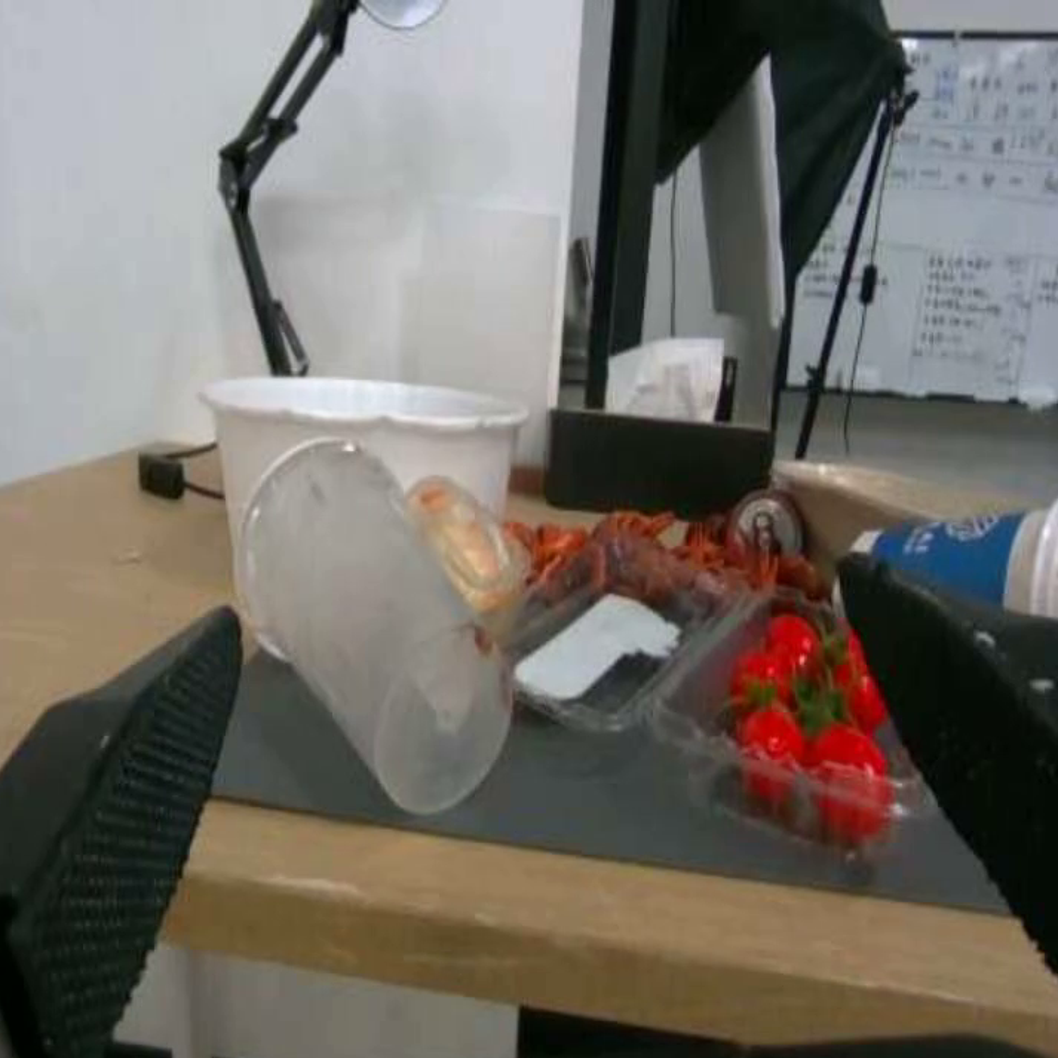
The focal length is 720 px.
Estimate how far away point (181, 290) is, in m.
0.85
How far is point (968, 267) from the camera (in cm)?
234.8
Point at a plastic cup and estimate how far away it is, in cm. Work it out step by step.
Location: (349, 591)
Edge pixels: (298, 672), (450, 581)
Apparent span = sqrt((450 - 298)^2 + (672 - 581)^2) = 177 px
Actual span: about 6.8 cm
Depth = focal length * actual span / apparent span = 720 * 6.8 / 177 = 27.7 cm
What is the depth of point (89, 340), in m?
0.87
